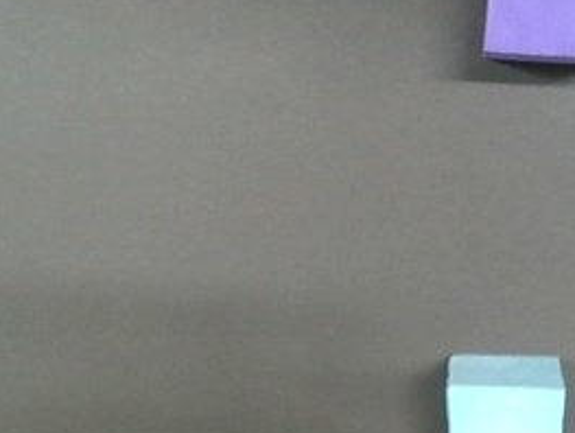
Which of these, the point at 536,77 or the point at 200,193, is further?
the point at 200,193

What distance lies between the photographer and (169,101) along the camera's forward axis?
0.507 m

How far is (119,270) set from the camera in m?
0.526

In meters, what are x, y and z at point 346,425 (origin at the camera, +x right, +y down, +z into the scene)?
(0.036, 0.128, 0.507)

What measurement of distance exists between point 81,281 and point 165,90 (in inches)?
5.04

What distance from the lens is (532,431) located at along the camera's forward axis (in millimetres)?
425

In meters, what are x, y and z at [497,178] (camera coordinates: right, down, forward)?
(0.118, -0.021, 0.472)

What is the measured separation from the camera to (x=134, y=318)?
1.732ft

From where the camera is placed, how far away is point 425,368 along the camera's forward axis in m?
0.493

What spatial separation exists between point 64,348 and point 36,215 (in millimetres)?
85

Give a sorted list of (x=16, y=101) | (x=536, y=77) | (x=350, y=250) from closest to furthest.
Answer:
(x=536, y=77), (x=350, y=250), (x=16, y=101)

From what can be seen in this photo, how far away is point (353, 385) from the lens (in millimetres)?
504

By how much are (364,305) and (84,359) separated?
0.182 meters

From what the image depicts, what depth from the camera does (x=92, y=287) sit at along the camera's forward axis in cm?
53.1

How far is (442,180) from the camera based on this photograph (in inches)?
18.83

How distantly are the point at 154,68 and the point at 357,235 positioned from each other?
0.151 meters

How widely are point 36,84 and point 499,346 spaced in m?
0.314

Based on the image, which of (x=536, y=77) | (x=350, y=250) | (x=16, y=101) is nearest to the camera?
(x=536, y=77)

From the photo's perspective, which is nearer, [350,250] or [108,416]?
[350,250]

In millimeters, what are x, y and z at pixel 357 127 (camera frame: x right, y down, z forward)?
(40, -49, 485)

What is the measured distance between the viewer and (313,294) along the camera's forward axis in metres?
0.502

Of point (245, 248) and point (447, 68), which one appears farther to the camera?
point (245, 248)

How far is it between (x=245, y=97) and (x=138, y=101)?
6.4 cm
